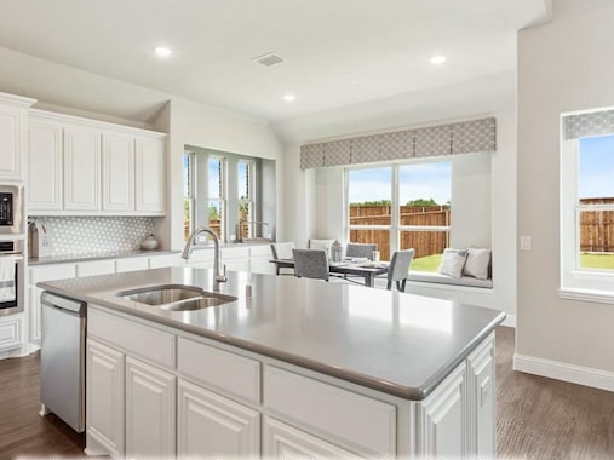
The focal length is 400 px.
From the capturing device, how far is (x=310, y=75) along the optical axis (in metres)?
4.50

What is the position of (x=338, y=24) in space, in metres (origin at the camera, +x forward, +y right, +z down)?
(3.29, 0.25, -1.68)

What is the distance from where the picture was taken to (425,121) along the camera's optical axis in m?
5.66

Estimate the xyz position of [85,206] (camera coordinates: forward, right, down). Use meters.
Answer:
(4.37, -2.51, -0.27)

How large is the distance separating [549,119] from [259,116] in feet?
13.6

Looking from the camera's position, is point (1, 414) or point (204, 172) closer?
point (1, 414)

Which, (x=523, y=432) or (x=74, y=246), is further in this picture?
(x=74, y=246)

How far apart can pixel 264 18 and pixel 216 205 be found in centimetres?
376

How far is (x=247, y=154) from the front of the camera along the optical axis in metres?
6.40

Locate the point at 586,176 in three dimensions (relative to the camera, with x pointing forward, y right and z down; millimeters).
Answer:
(3642, 2419, -469)

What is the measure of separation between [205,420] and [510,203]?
4.72 m

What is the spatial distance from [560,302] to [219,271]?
2.79 metres

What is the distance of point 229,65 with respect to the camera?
13.5 feet

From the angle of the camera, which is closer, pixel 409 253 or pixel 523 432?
pixel 523 432

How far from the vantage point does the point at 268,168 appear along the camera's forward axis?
7059mm

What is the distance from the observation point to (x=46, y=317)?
7.89ft

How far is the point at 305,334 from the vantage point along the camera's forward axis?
4.69ft

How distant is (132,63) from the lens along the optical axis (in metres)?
3.98

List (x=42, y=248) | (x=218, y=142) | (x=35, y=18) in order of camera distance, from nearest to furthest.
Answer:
(x=35, y=18) < (x=42, y=248) < (x=218, y=142)

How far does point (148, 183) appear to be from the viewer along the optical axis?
5.03 meters

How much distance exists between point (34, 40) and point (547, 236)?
15.5 feet

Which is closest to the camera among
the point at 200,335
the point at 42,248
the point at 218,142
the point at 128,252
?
the point at 200,335

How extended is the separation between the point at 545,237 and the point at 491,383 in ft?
7.03
